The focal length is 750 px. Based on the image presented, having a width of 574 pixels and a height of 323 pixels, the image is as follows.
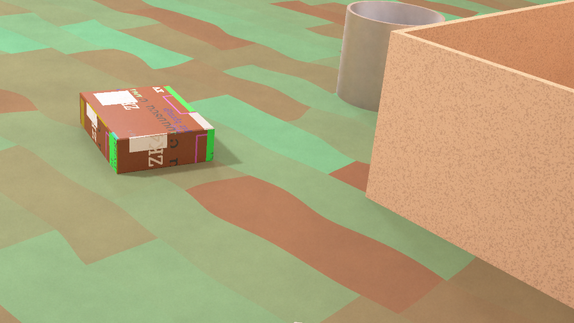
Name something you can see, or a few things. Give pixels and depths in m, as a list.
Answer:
- box [145,128]: 0.537 m

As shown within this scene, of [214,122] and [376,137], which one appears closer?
[376,137]

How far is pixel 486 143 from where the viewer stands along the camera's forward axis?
0.447 meters

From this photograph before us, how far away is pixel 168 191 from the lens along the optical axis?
0.512m

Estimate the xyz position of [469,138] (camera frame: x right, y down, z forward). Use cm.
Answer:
(11.1, -1.4, 45.5)

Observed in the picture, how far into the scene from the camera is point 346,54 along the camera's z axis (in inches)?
27.29

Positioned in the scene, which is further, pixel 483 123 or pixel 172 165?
pixel 172 165

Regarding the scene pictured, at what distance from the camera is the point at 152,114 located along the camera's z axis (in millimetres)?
562

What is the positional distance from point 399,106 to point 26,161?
264mm

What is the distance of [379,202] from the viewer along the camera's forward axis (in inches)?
20.57

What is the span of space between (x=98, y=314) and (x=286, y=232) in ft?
0.451

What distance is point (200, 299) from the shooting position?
15.89 inches

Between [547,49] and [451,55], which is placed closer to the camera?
[451,55]

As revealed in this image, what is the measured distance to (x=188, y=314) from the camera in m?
0.391

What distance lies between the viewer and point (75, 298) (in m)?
0.394

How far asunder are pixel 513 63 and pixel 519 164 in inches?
7.25

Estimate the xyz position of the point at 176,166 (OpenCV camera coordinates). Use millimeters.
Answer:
(-80, 4, 547)

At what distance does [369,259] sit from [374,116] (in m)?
0.243
